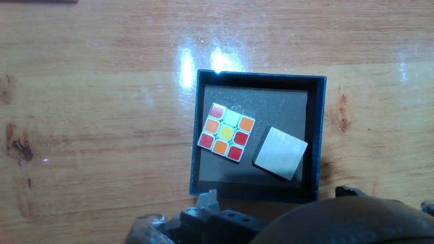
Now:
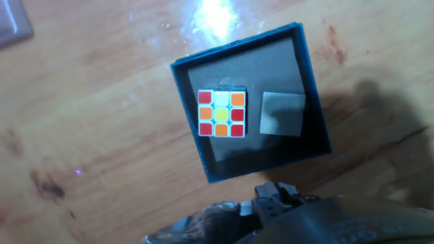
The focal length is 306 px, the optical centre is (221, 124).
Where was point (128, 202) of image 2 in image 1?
[94, 191]
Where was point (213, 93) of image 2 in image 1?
[225, 110]
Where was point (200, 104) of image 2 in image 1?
[209, 116]
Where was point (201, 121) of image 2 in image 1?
[204, 132]
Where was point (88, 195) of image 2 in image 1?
[56, 170]
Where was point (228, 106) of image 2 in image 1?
[235, 127]
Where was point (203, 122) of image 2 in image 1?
[206, 133]
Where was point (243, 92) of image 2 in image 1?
[253, 119]
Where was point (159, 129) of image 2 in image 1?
[156, 129]
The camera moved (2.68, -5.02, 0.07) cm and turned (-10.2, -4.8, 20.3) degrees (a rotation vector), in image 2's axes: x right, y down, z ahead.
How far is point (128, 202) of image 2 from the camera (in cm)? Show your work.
In image 1: (94, 191)
Lens distortion: small
Without the rotation = (94, 191) rotated by (10.2, 4.8, -20.3) degrees = (146, 168)
Shift in y = 168 − 202 = -34 px
Pixels from centre = 168 − 124 = 44 px
Depth = (focal length × move down − pixels from centre × move ahead) / shift = (306 × (-5.02) − 44 × 0.07) / (-34) = (-1536.12 − 3.08) / (-34) = -1539.2 / (-34) = 45.3 cm
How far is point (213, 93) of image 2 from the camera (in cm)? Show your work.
In image 1: (225, 110)
Lens distortion: small
Without the rotation = (225, 110) rotated by (10.2, 4.8, -20.3) degrees = (236, 50)
Shift in y = 50 − 93 = -43 px
Pixels from centre = 50 − 124 = -74 px
Depth = (focal length × move down − pixels from centre × move ahead) / shift = (306 × (-5.02) − (-74) × 0.07) / (-43) = (-1536.12 − (-5.18)) / (-43) = -1530.94 / (-43) = 35.6 cm
